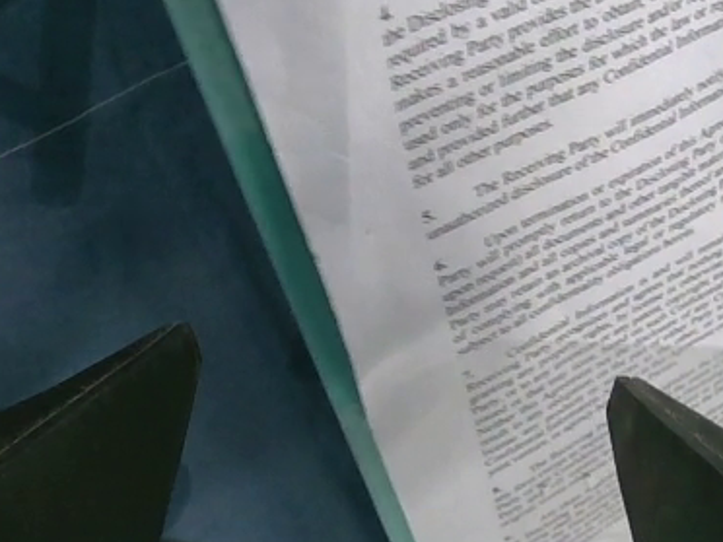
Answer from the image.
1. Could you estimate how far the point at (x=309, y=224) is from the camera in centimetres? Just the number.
15.5
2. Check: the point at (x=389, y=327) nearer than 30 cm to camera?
yes
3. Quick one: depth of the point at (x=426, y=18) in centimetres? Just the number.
14.8
